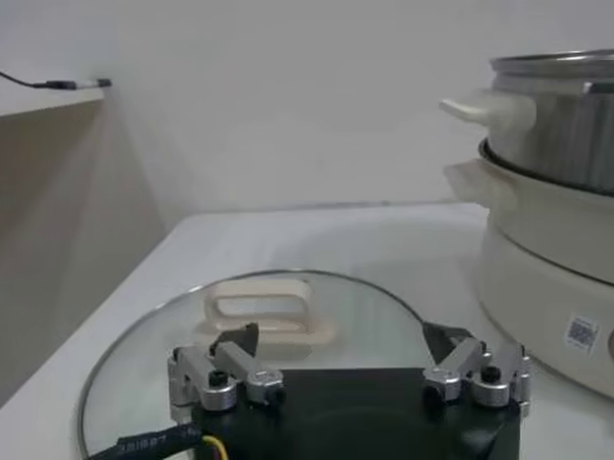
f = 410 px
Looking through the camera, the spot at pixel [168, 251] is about 561 millimetres away.
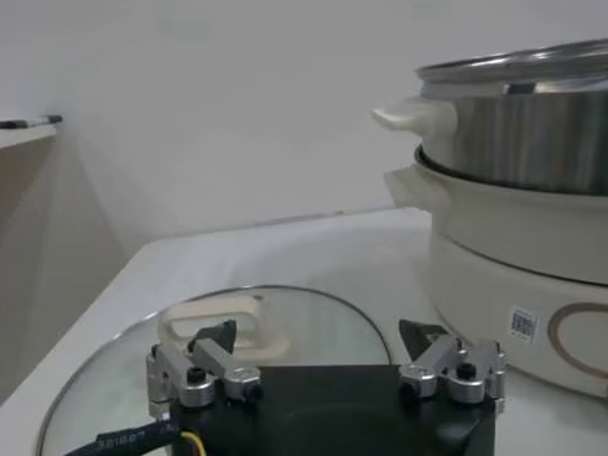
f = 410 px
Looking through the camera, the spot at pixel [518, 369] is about 309 millimetres away.
